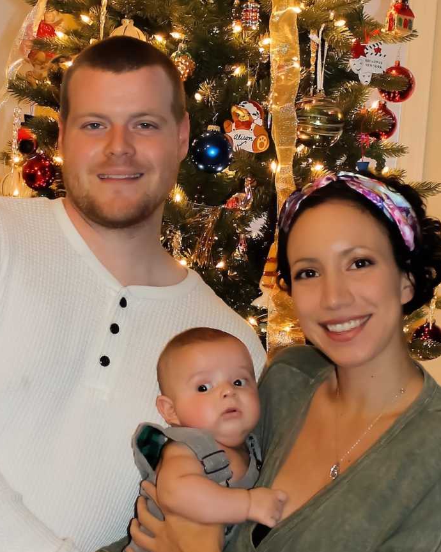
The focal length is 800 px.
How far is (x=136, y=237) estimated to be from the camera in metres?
1.94

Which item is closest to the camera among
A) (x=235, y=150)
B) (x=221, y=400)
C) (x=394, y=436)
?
(x=394, y=436)

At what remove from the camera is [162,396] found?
1791 millimetres

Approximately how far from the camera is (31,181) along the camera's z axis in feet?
8.77

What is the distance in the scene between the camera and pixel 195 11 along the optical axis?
256 cm

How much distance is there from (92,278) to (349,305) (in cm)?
62

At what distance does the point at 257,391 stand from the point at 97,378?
0.38 metres

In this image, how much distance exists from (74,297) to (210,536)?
0.60 meters

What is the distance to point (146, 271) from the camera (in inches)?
77.5

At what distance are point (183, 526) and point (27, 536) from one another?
0.30 meters

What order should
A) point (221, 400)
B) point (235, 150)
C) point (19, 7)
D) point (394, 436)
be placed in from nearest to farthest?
1. point (394, 436)
2. point (221, 400)
3. point (235, 150)
4. point (19, 7)

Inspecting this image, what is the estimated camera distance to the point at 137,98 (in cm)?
191

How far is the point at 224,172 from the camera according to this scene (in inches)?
106

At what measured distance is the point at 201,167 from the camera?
8.21ft

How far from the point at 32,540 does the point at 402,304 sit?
874 millimetres

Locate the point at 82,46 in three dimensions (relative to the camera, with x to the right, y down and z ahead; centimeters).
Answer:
(-46, -77, 267)

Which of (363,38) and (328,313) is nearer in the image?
(328,313)

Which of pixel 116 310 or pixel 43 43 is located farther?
pixel 43 43

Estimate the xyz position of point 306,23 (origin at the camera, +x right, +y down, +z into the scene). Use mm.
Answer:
(275, -809, 2570)

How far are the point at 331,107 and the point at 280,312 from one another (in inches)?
26.2

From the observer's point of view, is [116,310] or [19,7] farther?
[19,7]

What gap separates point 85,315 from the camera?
1790 mm

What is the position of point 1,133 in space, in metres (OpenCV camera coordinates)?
(-1.18, -0.77, 4.27)
